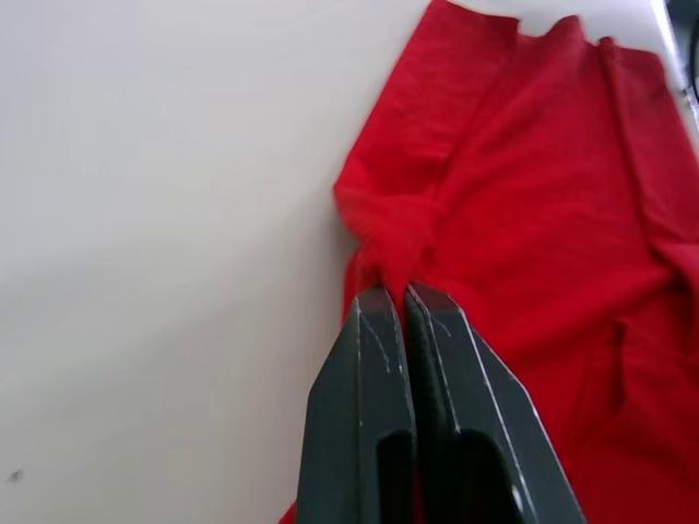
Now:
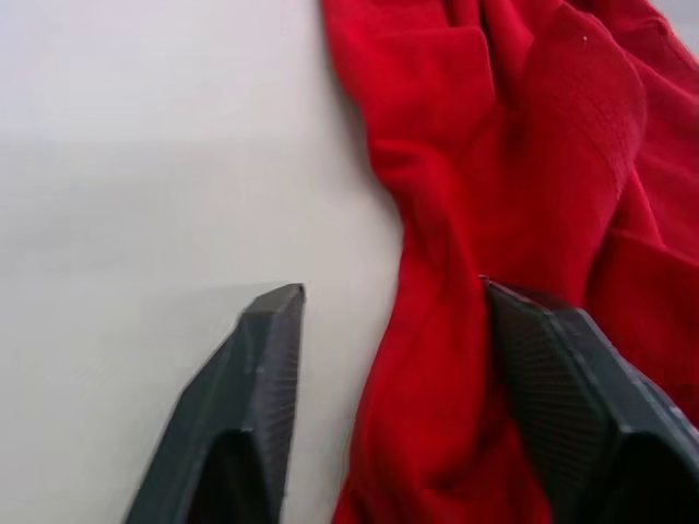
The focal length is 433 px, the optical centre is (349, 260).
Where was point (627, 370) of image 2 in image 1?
on the gripper
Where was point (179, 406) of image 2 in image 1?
on the gripper
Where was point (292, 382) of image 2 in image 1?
on the gripper
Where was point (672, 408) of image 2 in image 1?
on the gripper
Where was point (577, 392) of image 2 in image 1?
on the gripper
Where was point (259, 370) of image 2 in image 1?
on the gripper
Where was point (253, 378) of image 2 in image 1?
on the gripper
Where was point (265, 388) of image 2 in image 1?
on the gripper
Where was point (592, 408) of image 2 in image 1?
on the gripper
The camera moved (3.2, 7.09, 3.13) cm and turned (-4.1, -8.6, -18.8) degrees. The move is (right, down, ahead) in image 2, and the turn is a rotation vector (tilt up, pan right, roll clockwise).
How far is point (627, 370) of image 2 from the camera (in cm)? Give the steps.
Match in image 1: it moves with the camera, so can't triangulate
Estimated depth ≈ 6.1 cm
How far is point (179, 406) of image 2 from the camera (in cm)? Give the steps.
Match in image 1: it moves with the camera, so can't triangulate
Estimated depth ≈ 6.1 cm
